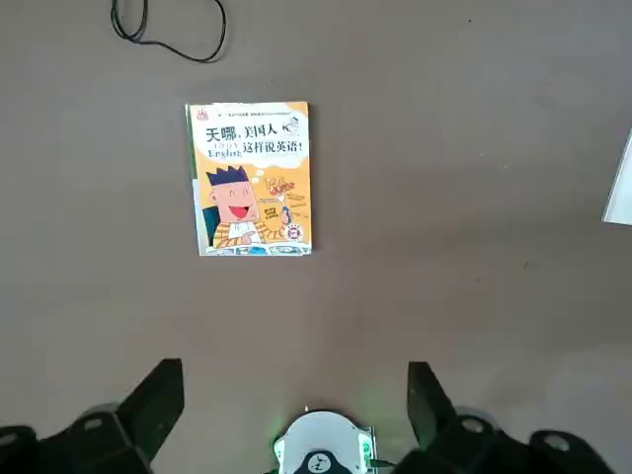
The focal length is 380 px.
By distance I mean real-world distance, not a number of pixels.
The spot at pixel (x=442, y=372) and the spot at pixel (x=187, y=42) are 69.7 centimeters apart.
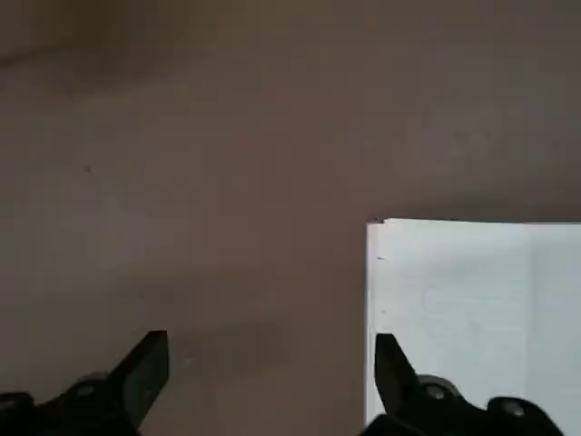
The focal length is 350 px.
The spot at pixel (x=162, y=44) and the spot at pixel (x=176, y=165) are 12.3 centimeters apart.
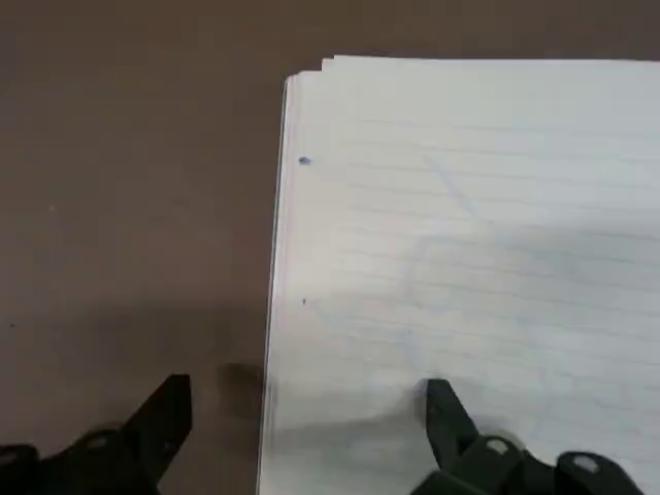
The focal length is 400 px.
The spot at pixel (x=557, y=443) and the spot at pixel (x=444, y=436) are 5.2 centimeters apart.
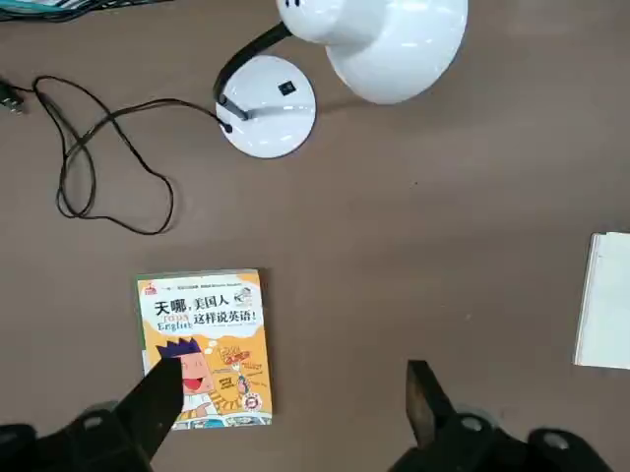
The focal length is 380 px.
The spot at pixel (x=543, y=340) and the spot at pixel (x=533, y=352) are 2.5 centimeters apart.
